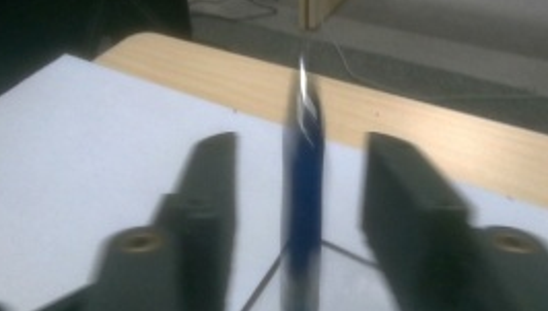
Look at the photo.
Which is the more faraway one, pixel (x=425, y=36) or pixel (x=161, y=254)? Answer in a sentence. Seen from the camera, of pixel (x=425, y=36) and pixel (x=161, y=254) the further one is pixel (x=425, y=36).
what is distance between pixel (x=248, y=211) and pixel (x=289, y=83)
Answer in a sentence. distance from pixel (x=248, y=211) to pixel (x=289, y=83) is roughly 0.17 metres
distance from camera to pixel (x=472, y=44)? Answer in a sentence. The depth of pixel (x=472, y=44) is 1.69 metres.
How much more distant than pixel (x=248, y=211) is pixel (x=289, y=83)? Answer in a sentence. The difference in camera distance, pixel (x=289, y=83) minus pixel (x=248, y=211), is 0.13 metres.
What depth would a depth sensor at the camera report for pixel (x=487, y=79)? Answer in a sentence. The range from the camera to pixel (x=487, y=79) is 1.54 metres.
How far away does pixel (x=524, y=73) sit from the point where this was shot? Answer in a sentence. Relative to the camera, pixel (x=524, y=73) sits at a depth of 1.56 metres.
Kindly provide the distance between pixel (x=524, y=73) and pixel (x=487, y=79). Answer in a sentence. Taking depth into account, pixel (x=524, y=73) and pixel (x=487, y=79) are 0.14 metres apart.
